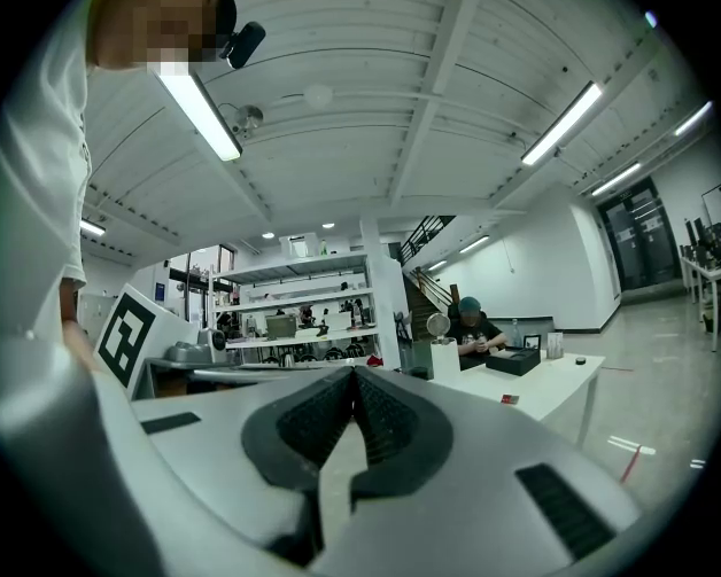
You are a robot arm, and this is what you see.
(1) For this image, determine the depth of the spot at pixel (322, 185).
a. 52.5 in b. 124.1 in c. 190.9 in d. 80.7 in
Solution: d
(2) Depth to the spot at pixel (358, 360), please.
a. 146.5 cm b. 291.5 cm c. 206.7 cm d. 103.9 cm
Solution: c
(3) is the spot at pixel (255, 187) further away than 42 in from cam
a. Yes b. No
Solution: a
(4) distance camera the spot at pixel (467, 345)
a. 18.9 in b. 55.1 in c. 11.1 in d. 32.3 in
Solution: b
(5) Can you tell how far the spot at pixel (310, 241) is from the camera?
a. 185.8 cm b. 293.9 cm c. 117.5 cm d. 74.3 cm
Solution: a
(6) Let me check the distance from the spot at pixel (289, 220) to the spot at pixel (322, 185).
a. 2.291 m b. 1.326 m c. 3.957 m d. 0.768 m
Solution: d
